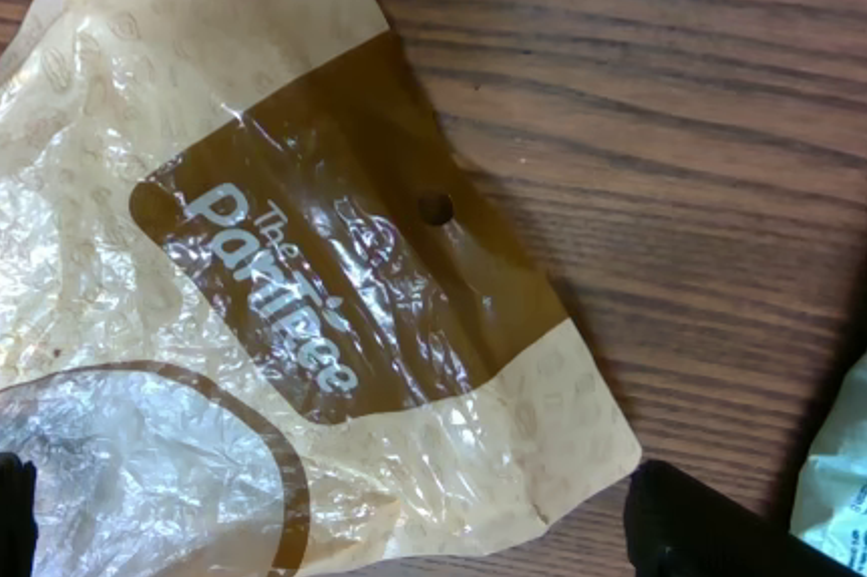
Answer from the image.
Along the approach vector, what's the offset from the TCP to the packet at (184, 288) (millimetres)? Number only.
=> 47
What translation, sideways and vertical only, points the jaws at the packet at (184, 288) (millimetres)?
=> left: 33, up: 9
